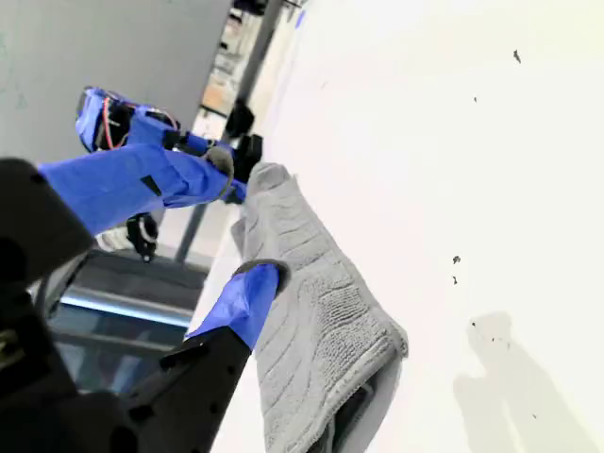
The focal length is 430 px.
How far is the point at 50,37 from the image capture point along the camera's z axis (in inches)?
28.29

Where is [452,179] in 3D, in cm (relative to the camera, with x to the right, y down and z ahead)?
(6.9, -2.2, 20.0)

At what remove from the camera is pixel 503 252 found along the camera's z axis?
158 millimetres

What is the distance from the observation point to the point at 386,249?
0.757ft

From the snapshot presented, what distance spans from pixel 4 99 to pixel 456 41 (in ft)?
2.615

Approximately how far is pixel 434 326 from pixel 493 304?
0.030 m

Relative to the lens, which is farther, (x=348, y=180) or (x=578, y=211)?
(x=348, y=180)

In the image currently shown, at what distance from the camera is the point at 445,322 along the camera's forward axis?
172mm

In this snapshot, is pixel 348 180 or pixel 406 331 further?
pixel 348 180

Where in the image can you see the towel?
[311, 322]

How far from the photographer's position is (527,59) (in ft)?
0.599

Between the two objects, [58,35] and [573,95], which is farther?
[58,35]

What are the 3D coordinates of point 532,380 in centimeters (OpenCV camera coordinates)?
(7.0, 4.7, 13.1)

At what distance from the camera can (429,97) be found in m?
0.246

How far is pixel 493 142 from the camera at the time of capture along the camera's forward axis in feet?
0.604

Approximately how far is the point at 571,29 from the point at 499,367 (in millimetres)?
131

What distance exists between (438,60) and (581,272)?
0.166m

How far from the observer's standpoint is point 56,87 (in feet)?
2.506
